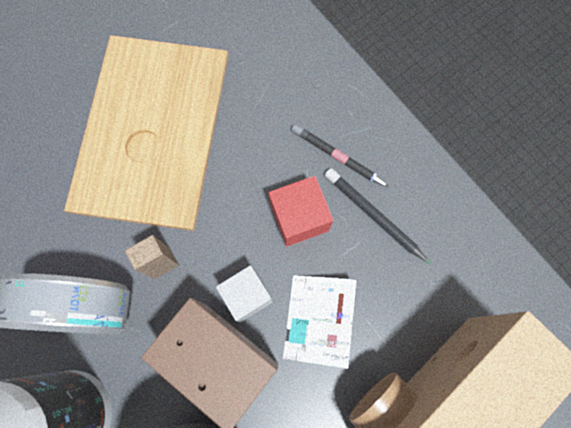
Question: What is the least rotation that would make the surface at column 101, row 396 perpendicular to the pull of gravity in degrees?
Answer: 90

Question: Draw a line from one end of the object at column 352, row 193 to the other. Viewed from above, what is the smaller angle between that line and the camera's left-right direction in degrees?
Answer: 44

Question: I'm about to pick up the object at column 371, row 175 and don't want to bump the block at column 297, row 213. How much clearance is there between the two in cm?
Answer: 3.3

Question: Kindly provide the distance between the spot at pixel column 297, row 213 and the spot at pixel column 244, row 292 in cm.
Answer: 7.1

